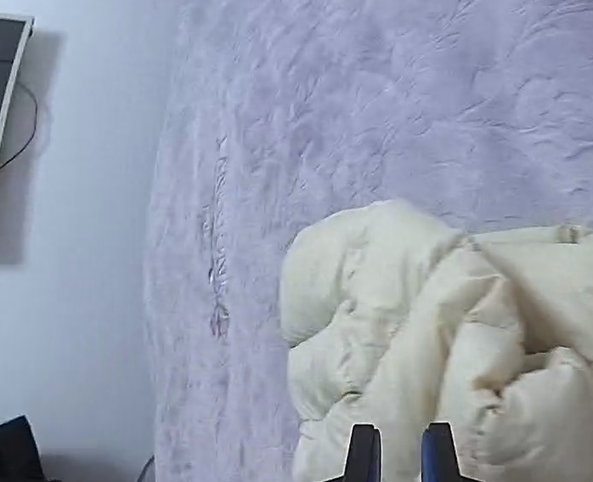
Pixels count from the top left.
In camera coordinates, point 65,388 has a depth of 4.4ft.
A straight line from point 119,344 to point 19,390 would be 1.1ft long.
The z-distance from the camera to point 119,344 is 4.7ft.
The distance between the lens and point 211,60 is 2.5ft.
